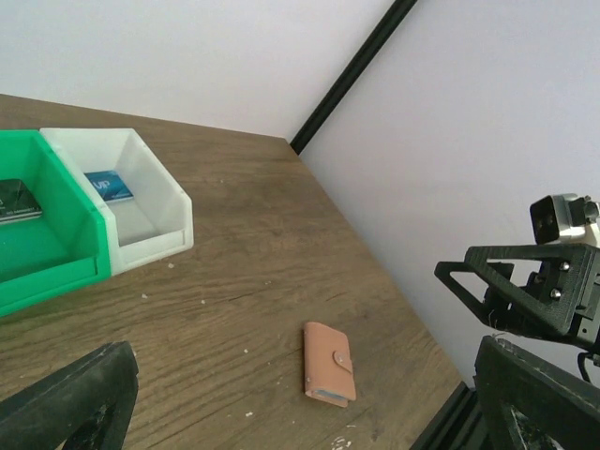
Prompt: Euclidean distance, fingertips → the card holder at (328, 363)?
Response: 44.7 cm.

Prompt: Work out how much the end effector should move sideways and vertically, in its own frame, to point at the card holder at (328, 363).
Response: Right 3.4 cm and down 31.6 cm.

